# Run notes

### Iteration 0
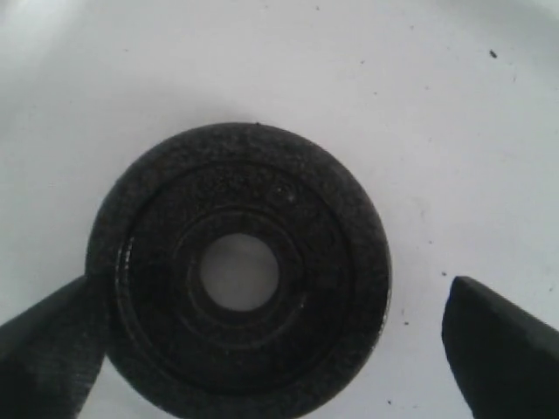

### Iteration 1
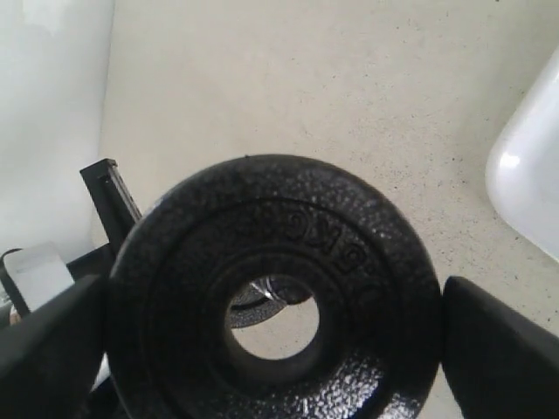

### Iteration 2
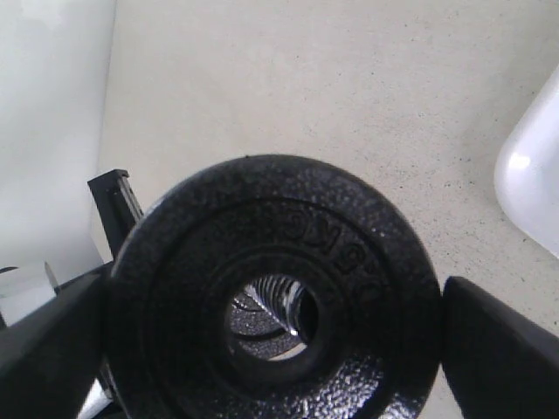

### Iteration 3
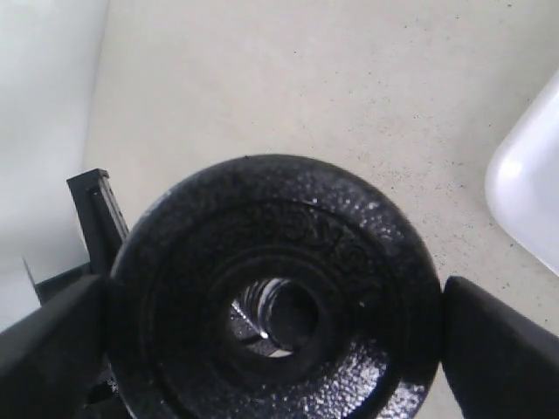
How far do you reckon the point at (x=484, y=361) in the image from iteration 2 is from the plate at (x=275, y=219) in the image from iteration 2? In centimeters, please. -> 5
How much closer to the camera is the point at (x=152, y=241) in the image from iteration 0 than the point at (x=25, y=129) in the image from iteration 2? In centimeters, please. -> 56
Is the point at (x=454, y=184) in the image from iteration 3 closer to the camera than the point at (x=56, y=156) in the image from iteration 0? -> No.
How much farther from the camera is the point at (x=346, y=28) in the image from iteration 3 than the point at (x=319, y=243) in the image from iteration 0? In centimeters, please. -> 19
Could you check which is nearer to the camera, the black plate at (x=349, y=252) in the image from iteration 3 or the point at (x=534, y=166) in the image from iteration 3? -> black plate at (x=349, y=252) in the image from iteration 3
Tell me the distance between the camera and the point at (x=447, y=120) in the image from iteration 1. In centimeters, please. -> 26
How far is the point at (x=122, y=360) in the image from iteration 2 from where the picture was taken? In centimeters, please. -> 9
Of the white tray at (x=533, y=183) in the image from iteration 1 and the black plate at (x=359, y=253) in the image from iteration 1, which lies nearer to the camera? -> black plate
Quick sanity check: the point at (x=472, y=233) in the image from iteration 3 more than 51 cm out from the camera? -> No.
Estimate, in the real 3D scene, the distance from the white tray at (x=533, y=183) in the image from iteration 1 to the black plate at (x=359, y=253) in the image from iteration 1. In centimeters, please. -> 17
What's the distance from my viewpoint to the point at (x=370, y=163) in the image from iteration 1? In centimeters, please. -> 30
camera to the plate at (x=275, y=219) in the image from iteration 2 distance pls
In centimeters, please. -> 9
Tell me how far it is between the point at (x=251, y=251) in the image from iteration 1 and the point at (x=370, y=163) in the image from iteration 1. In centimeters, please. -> 22
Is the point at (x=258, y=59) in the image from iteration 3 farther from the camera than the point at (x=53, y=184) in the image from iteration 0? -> Yes.
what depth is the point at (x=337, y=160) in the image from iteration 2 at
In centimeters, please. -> 33
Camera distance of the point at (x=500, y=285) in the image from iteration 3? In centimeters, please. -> 23
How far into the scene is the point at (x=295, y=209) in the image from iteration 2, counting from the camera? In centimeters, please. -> 9
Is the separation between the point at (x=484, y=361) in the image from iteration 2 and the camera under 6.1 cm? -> No.
